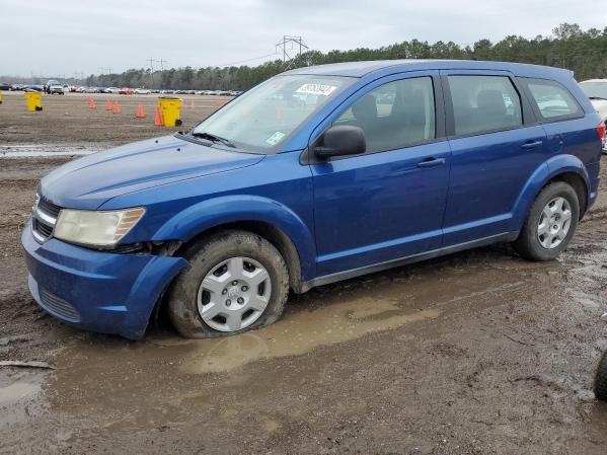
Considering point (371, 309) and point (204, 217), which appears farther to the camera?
point (371, 309)

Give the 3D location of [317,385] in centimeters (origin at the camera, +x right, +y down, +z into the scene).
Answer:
(8, 90, 326)

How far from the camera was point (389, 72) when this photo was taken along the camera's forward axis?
4.35 meters

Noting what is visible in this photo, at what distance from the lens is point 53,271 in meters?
3.47

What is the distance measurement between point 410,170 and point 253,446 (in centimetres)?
235

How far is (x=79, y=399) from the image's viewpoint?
3.10 metres

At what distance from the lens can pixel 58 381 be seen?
129 inches

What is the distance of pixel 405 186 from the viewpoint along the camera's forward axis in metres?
4.23

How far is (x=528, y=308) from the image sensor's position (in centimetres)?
437

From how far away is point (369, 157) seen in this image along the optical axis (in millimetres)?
4086

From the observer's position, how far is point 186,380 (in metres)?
3.29

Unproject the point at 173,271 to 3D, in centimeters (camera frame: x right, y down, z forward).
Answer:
(-78, 26, 345)

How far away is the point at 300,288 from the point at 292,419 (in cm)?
124

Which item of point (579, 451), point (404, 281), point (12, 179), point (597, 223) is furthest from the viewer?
point (12, 179)

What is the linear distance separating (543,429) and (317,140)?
7.28ft

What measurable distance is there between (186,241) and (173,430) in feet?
3.80

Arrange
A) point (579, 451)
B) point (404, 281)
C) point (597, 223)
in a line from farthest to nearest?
point (597, 223) > point (404, 281) > point (579, 451)

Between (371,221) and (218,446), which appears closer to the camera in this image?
(218,446)

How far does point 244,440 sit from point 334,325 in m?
1.40

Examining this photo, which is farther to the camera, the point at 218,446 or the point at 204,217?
the point at 204,217

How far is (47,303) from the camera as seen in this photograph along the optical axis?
366 cm

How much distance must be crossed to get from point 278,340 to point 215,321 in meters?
0.43

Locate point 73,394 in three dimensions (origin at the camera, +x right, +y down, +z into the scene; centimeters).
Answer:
(-127, 92, 315)
